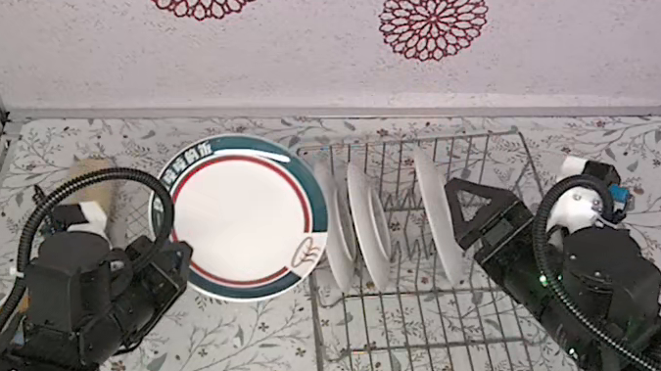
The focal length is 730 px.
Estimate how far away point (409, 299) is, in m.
1.001
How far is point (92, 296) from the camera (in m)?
0.592
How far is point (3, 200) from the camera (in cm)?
112.3
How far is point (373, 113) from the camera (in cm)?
125.5
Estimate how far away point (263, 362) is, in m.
0.953
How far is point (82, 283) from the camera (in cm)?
58.2
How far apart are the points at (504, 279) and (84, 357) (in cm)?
36.8
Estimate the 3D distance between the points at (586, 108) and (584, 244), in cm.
79.0
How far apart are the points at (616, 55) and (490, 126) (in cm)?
23.4
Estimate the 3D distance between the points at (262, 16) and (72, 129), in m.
0.372
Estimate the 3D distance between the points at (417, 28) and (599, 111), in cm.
36.5
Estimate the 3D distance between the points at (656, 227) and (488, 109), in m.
0.338
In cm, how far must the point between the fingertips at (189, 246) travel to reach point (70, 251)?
20.5
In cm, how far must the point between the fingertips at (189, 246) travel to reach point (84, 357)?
21.5
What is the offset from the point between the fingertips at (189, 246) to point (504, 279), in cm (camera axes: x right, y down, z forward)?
30.5, 1.8, -13.4
